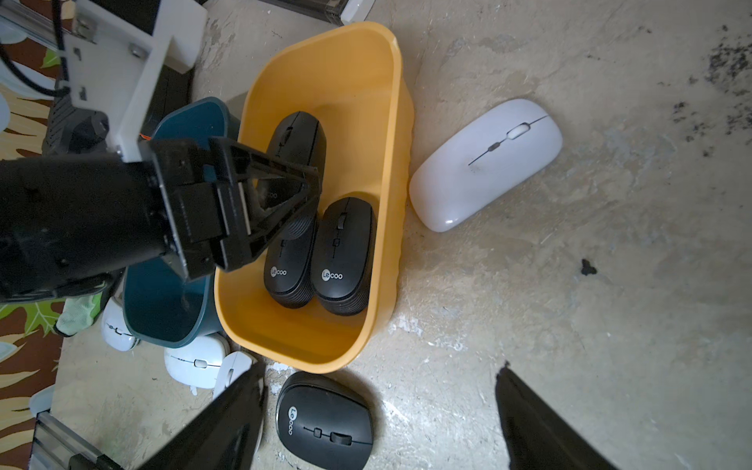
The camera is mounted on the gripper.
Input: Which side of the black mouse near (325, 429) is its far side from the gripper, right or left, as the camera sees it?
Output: left
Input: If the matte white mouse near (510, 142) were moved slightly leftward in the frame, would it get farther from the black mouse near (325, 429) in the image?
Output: no
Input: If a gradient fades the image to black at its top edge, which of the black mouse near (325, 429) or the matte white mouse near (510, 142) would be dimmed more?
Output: the matte white mouse
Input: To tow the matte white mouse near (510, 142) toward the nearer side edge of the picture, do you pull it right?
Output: yes
